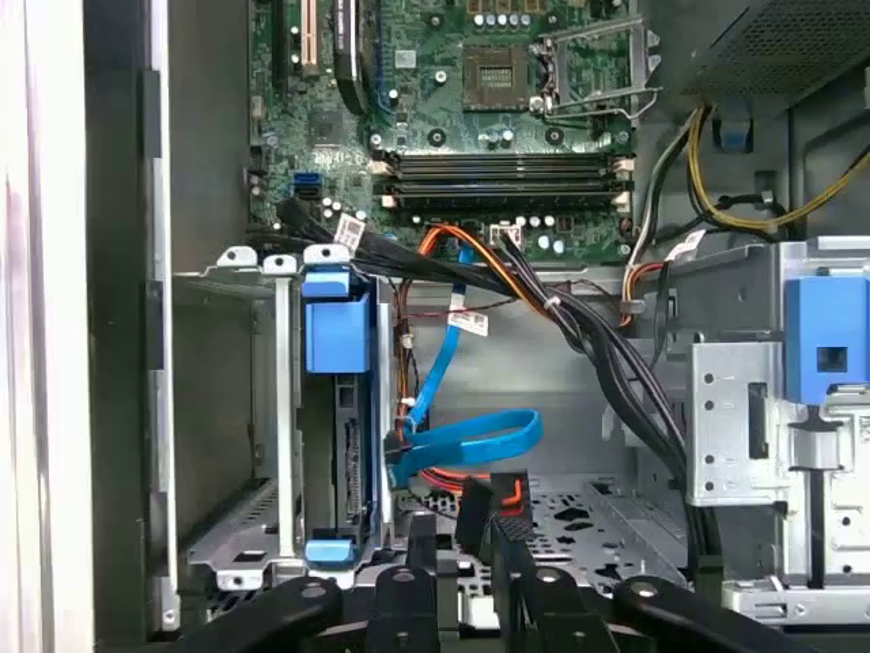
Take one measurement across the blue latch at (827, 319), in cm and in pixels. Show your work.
Physical size ≈ 4.2 cm
Opposite edges: (827, 276), (827, 395)
Apparent size = 395 − 276 = 119 px
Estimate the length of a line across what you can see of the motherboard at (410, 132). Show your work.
Physical size ≈ 24.3 cm
Opposite edges: (250, 132), (632, 132)
Apparent size = 632 − 250 = 382 px
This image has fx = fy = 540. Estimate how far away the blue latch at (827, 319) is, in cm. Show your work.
Depth = focal length × physical size ÷ apparent size = 540 × 4.2 ÷ 119 = 19.1 cm
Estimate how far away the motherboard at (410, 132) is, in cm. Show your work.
Depth = focal length × physical size ÷ apparent size = 540 × 24.3 ÷ 382 = 34.4 cm
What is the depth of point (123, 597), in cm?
18.7
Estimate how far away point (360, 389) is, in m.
0.208
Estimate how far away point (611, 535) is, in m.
0.277
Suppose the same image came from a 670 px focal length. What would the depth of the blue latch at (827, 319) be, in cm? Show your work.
Depth = focal length × physical size ÷ apparent size = 670 × 4.2 ÷ 119 = 23.6 cm
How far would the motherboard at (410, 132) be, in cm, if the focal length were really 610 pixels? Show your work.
Depth = focal length × physical size ÷ apparent size = 610 × 24.3 ÷ 382 = 38.8 cm
